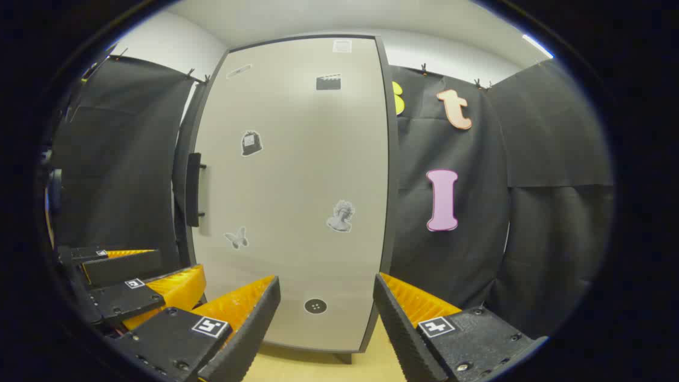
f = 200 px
estimated depth of the surface at 398,63: 85 centimeters
point-to-point distance the surface at 416,76–the surface at 403,197: 76 centimeters
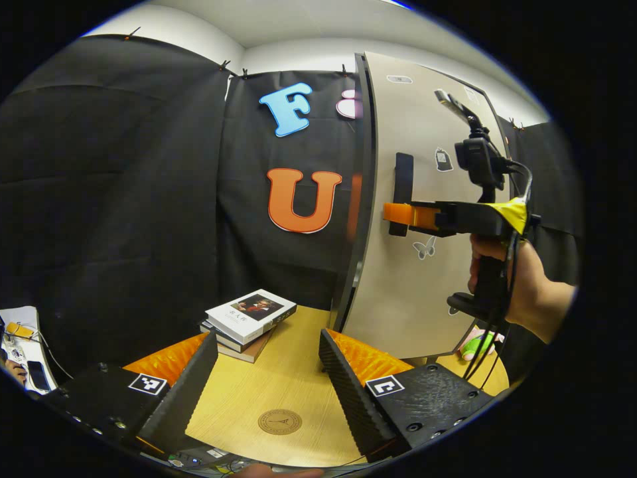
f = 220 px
estimated depth of the surface at 283,352: 54 centimeters
point-to-point distance the surface at 127,306–the table at pixel 278,378: 64 centimeters
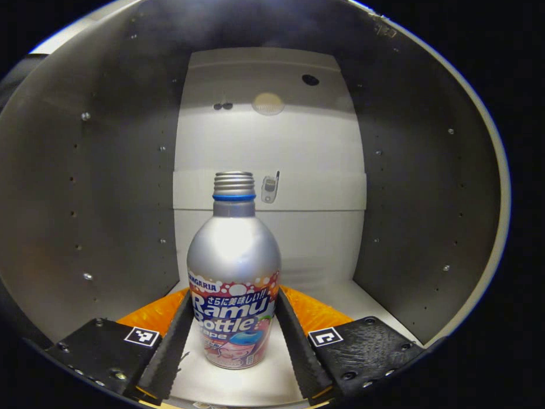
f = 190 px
estimated depth of the bottle at pixel 233,269: 9 centimeters
point-to-point distance the surface at 263,329–the bottle at pixel 233,269: 7 centimeters
